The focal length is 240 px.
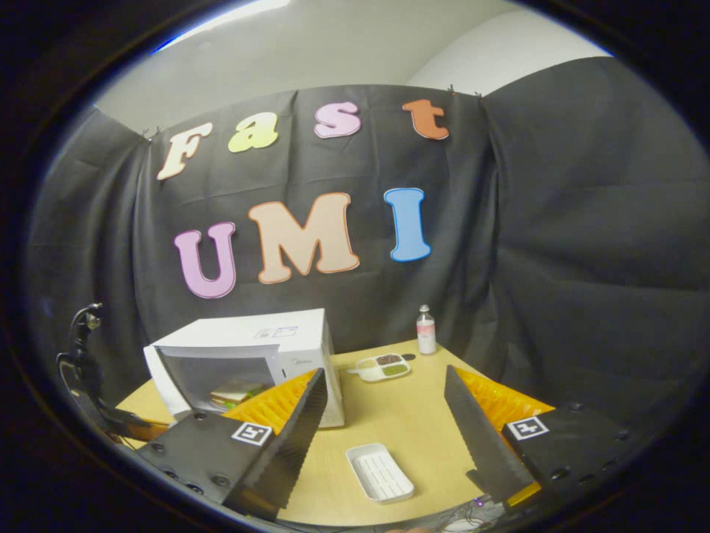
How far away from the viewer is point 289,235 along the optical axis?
838 mm

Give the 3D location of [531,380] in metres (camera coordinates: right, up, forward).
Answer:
(0.704, -0.536, 0.651)

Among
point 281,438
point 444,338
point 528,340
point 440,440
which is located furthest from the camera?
point 444,338

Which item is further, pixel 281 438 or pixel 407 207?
pixel 407 207

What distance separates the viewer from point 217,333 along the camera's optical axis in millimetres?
490

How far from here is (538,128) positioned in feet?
1.73

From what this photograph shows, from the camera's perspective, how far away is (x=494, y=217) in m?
0.83

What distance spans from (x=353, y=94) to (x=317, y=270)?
3.065ft

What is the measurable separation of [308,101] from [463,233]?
966 millimetres

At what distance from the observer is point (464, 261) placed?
0.89 m

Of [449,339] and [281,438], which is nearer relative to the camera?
[281,438]

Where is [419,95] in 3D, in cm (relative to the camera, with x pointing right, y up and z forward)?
(27.4, 94.6, 81.7)

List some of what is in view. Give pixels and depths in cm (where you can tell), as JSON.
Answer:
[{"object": "food", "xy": [234, 392], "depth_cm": 44.9}, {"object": "bench", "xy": [397, 422], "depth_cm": 43.2}, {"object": "microwave oven", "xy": [245, 355], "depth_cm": 41.2}, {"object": "empty white tray", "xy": [379, 471]}]

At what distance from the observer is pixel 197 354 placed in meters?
0.39

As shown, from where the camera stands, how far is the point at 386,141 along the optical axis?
839 millimetres

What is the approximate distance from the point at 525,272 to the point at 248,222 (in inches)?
42.02

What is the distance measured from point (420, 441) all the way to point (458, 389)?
417 mm

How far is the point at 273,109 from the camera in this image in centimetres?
79.3
